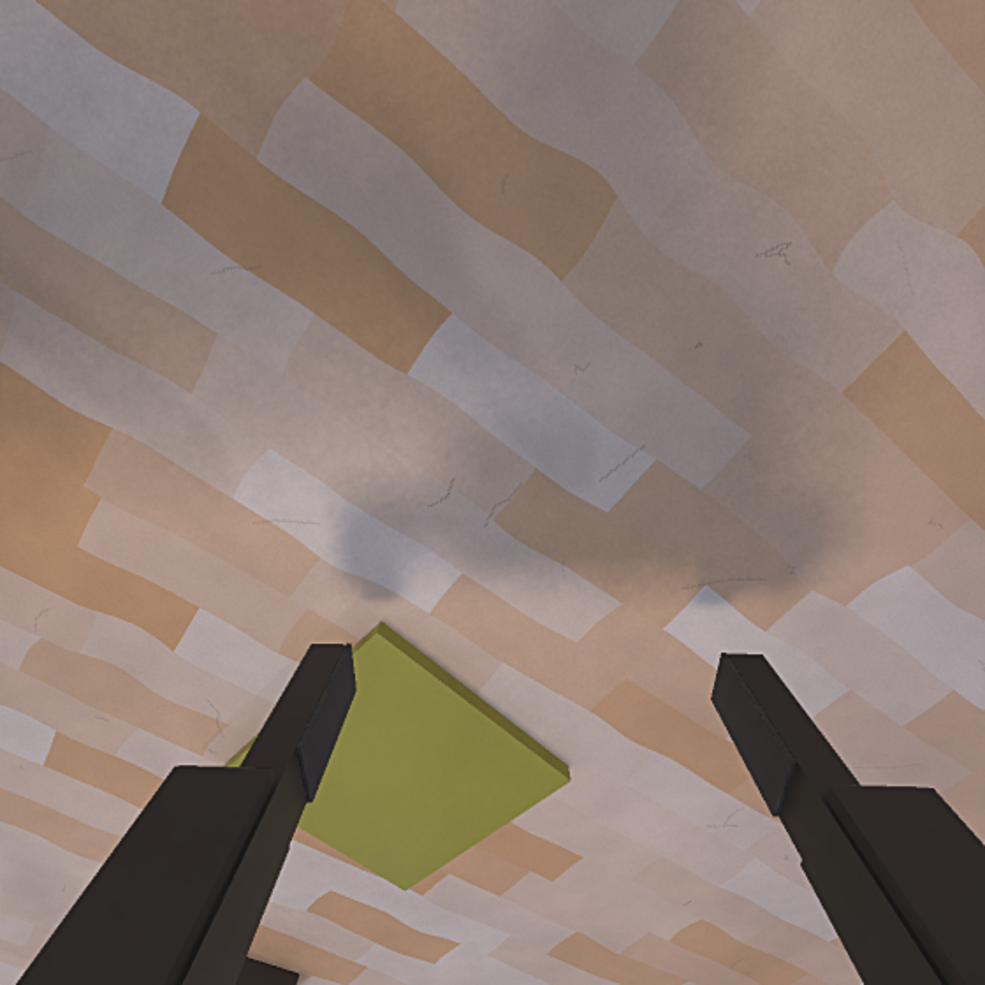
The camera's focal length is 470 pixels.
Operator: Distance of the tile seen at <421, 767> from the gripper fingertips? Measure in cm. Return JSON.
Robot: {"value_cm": 9.2}
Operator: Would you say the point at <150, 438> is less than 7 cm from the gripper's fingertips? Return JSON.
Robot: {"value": false}
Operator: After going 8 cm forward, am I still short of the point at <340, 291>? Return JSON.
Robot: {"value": false}
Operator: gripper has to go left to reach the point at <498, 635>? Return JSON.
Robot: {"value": true}
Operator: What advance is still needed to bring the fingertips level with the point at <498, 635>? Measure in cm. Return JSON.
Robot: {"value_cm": 3.7}
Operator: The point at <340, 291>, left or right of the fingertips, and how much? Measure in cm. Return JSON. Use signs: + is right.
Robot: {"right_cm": -5.6}
